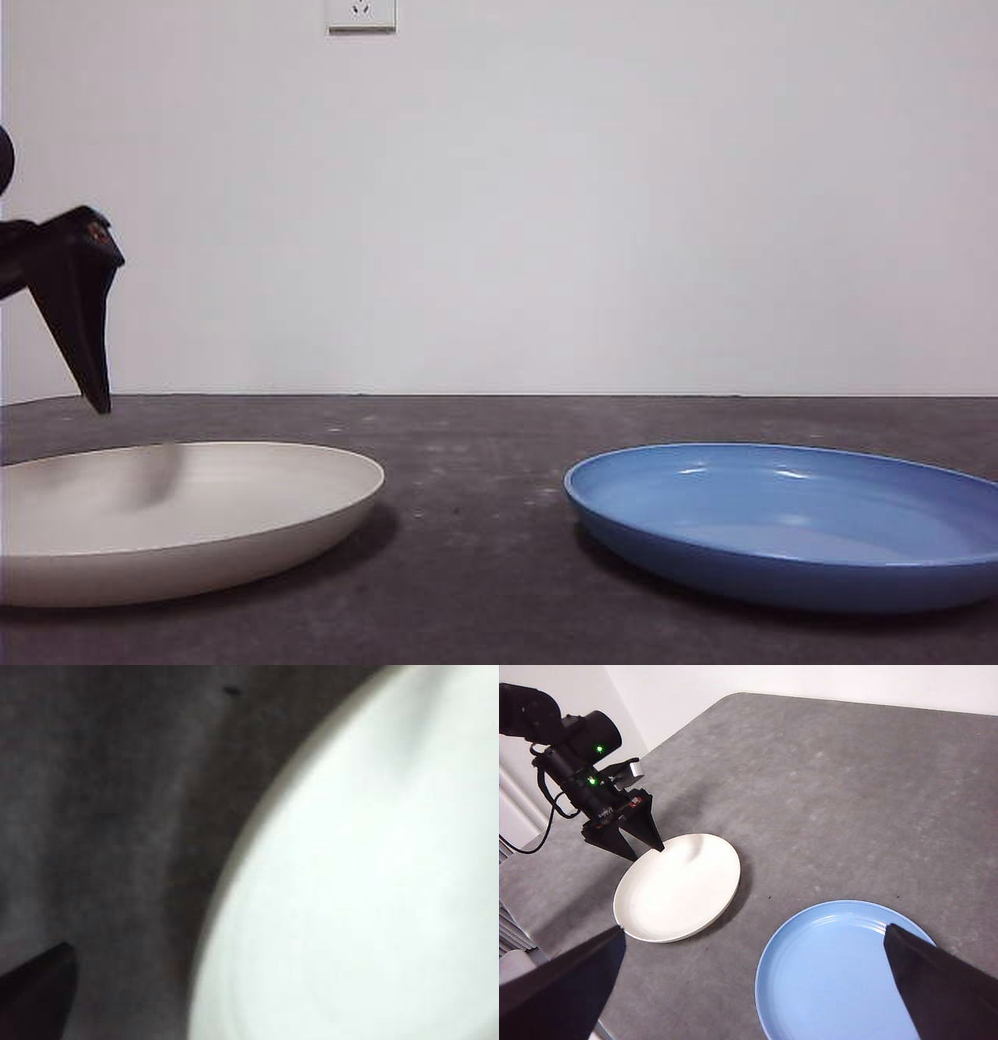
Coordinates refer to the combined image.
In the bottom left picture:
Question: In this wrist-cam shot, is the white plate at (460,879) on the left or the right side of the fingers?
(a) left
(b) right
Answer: b

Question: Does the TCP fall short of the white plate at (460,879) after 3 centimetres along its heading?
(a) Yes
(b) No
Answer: a

